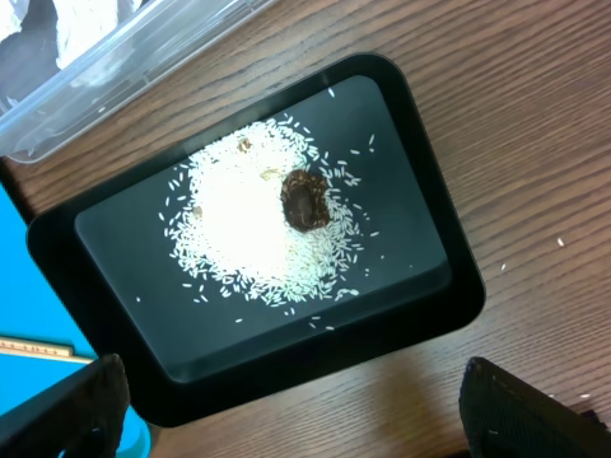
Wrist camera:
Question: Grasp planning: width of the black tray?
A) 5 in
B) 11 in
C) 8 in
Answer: C)

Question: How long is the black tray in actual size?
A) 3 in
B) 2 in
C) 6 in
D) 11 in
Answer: D)

